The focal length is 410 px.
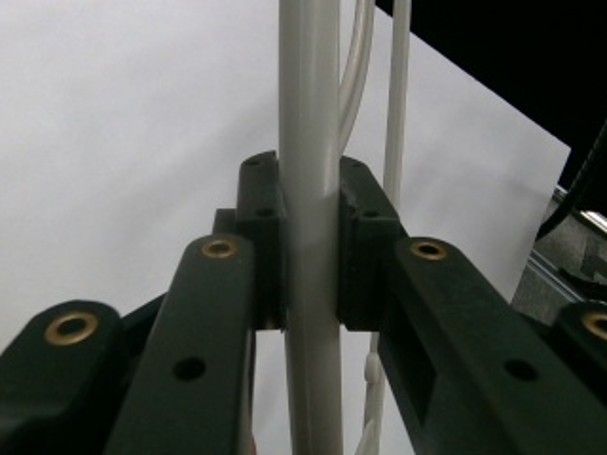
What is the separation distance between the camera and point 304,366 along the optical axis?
0.327ft

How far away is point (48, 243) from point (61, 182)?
0.134 feet

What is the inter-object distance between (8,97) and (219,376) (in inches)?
11.29

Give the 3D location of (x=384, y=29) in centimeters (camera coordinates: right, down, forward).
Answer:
(8.8, -21.8, 45.7)

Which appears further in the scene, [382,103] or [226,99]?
[382,103]

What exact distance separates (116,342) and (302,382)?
0.053 metres

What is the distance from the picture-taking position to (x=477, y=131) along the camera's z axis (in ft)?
1.408

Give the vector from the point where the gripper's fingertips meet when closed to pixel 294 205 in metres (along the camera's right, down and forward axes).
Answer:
(0.000, 0.000, -0.015)

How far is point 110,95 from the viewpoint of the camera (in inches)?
11.09

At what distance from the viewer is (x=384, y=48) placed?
43.9 centimetres

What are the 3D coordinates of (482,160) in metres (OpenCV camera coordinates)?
(0.173, -0.065, 0.409)

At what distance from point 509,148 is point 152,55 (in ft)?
1.165

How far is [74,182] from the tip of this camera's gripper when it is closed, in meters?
0.191

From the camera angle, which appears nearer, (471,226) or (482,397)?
(482,397)

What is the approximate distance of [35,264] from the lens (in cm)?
20.9

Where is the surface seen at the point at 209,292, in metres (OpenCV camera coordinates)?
(-0.016, 0.011, 0.067)

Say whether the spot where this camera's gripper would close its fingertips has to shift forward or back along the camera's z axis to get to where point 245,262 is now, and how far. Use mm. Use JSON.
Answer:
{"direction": "back", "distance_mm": 32}

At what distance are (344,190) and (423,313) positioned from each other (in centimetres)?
3.8

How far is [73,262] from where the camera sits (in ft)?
0.709

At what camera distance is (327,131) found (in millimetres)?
92

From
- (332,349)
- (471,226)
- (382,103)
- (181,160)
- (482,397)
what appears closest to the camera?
(482,397)

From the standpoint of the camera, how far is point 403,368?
79 millimetres

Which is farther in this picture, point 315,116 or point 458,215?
point 458,215

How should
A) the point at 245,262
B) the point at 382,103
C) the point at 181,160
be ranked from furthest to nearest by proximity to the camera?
the point at 382,103, the point at 181,160, the point at 245,262

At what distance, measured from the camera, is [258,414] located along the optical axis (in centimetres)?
21.4

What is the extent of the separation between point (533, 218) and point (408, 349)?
0.371 m

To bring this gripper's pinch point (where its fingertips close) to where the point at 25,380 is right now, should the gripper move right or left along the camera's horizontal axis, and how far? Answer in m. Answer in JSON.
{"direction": "left", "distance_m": 0.034}
